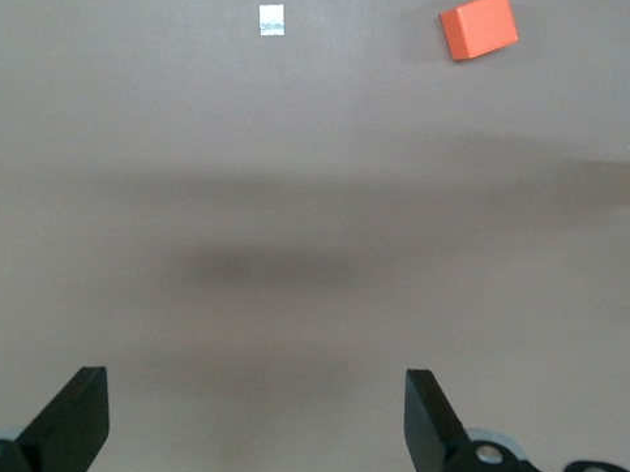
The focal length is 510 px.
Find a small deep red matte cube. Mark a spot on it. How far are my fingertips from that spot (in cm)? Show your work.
Where the fingertips would meet: pixel (258, 380), depth ~ 16.4 cm
Small deep red matte cube: pixel (478, 26), depth ~ 47.2 cm
Ahead = object depth - fingertip depth = 47.2 - 16.4 = 30.8 cm
Right of the fingertips ~ 18.7 cm
Down from the fingertips ~ -21.5 cm
Straight-line distance = sqrt(ahead**2 + right**2 + down**2) = sqrt(30.8**2 + 18.7**2 + (-21.5)**2) = 42.0 cm
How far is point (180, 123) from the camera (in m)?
0.529
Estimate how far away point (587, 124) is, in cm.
54.4
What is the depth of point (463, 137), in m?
0.542
